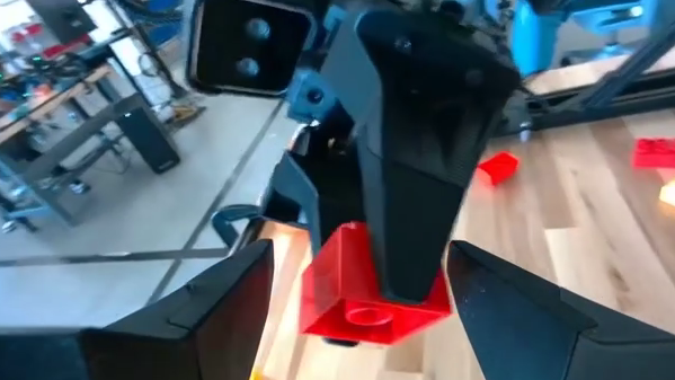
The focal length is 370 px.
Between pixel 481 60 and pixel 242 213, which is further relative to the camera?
pixel 242 213

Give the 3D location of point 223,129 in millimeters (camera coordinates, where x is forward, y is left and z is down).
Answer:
(3654, 1140, -609)

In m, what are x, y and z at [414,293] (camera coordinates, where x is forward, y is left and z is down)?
(0.084, -0.018, 0.024)

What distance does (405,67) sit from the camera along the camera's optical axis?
0.109 metres

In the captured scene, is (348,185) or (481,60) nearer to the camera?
(481,60)

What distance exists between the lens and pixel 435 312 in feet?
0.293

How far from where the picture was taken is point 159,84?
4641 millimetres

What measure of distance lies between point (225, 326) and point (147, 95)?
5.133 m

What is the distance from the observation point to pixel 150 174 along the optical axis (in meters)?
3.410

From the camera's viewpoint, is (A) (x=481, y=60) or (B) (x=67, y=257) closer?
(A) (x=481, y=60)

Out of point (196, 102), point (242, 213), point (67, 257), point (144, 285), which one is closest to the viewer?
point (242, 213)

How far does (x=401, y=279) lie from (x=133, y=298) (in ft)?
7.800

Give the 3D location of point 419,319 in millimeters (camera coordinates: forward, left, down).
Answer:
(95, -21, 34)

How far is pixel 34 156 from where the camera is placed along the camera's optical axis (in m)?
2.991

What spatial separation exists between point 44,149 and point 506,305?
156.28 inches

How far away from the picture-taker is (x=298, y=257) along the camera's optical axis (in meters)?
0.531

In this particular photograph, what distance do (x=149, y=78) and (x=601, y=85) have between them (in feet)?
16.548

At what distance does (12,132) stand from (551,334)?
367.8 cm

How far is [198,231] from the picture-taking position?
2373mm

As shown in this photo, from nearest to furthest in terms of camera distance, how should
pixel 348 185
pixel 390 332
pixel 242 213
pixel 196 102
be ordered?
pixel 390 332 → pixel 348 185 → pixel 242 213 → pixel 196 102

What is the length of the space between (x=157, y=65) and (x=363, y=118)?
206.90 inches

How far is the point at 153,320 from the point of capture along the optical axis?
6.0 centimetres

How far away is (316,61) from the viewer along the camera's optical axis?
5.72 inches
